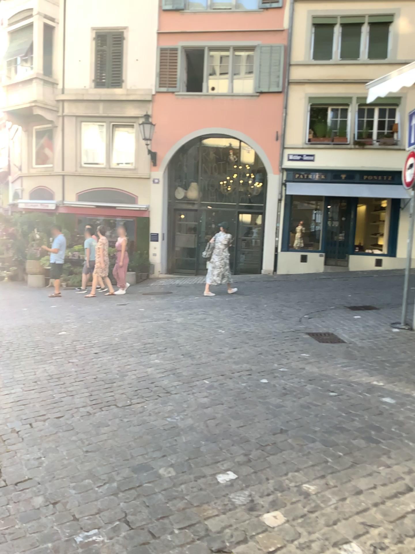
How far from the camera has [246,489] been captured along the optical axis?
235 cm

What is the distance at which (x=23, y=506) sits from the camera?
226 cm

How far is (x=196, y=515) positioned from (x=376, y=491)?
36.2 inches

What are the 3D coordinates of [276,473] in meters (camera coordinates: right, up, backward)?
(0.38, -1.11, -2.50)

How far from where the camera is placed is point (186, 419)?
3.30 meters

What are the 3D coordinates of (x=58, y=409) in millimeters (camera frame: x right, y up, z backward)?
(-1160, -1079, -3568)

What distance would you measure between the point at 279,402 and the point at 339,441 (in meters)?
0.77

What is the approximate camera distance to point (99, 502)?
89.5 inches

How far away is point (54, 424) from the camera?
3281mm

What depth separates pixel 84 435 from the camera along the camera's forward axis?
121 inches

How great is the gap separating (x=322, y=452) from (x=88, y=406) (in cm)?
183

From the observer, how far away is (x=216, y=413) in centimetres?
342

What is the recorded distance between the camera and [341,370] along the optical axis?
4535 millimetres

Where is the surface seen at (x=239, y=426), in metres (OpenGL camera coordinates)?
(0.23, -1.08, -3.17)

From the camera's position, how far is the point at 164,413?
3443 mm
